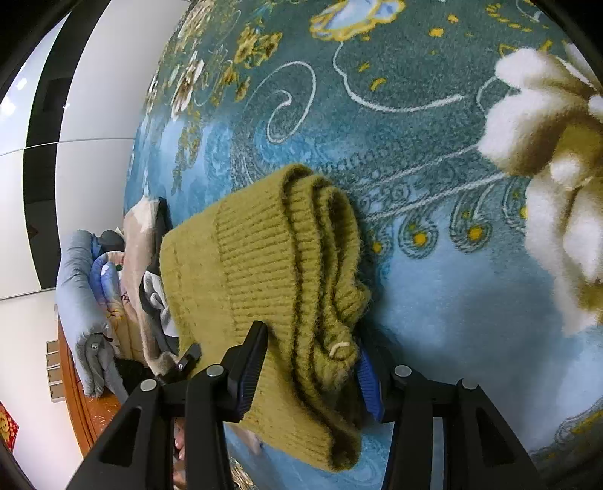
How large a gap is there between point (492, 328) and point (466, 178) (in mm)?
74

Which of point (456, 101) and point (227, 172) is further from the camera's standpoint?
point (227, 172)

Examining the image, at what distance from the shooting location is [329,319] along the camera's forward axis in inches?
4.21

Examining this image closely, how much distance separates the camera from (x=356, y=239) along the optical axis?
0.11 meters

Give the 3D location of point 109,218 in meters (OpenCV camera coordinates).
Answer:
(-1.347, -0.321, 1.140)

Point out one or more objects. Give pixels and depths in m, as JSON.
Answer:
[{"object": "carpet", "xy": [433, 151], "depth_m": 0.093}]

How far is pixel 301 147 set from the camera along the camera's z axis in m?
0.15

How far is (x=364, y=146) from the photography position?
0.12m

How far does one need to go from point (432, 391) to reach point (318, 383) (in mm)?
61

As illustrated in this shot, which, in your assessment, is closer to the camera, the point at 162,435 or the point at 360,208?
the point at 162,435

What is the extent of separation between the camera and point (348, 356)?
0.334ft

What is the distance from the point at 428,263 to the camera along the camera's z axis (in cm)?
10.5

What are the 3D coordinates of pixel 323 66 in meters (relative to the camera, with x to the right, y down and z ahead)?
(0.013, -0.146, 0.123)

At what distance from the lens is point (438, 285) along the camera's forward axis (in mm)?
103

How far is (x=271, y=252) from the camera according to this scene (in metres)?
0.12

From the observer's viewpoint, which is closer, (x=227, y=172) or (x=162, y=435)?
(x=162, y=435)

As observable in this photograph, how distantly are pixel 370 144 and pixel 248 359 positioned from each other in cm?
12.6

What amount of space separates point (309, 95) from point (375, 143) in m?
0.07
